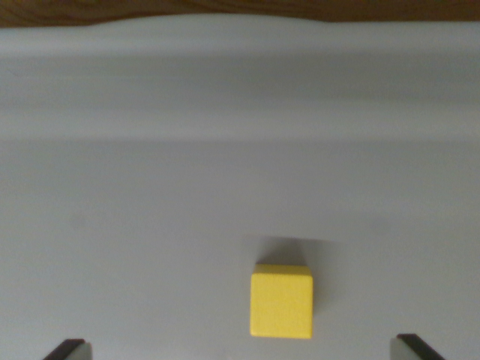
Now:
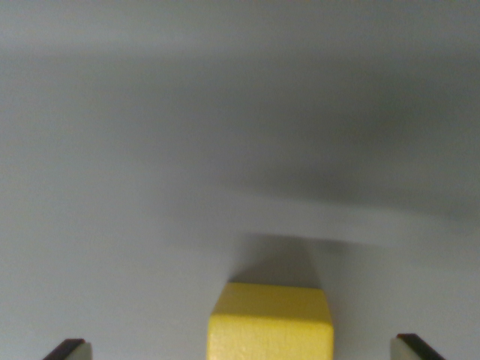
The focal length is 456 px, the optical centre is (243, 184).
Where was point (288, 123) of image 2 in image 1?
[287, 177]
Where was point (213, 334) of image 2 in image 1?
[253, 283]
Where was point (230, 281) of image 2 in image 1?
[257, 263]
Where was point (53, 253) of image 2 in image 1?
[158, 250]
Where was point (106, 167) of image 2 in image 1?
[188, 202]
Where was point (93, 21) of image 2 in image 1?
[183, 125]
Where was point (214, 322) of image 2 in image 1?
[254, 276]
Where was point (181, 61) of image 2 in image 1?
[230, 145]
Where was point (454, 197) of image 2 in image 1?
[375, 215]
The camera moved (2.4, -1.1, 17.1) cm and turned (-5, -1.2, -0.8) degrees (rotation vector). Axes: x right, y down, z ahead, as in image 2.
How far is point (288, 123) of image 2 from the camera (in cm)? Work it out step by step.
In image 1: (287, 177)
Lens distortion: small
With the camera's turn undone = (287, 177) rotated by (5, 1.2, 0.8) degrees = (297, 138)
Shift in y = 138 - 123 = 15 px
Pixels from centre = 138 - 184 = -46 px
Depth = (focal length × move down - pixels from centre × move ahead) / shift = (456 × (-1.1) - (-46) × 17.1) / 15 = (-501.6 - (-786.6)) / 15 = 285 / 15 = 19.0 cm
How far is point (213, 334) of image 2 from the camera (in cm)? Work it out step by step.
In image 1: (253, 283)
Lens distortion: small
With the camera's turn undone = (253, 283) rotated by (5, 1.2, 0.8) degrees = (261, 242)
Shift in y = 242 - 334 = -92 px
Pixels from centre = 242 - 184 = 58 px
Depth = (focal length × move down - pixels from centre × move ahead) / shift = (456 × (-1.1) - 58 × 17.1) / (-92) = (-501.6 - 991.8) / (-92) = -1493.4 / (-92) = 16.2 cm
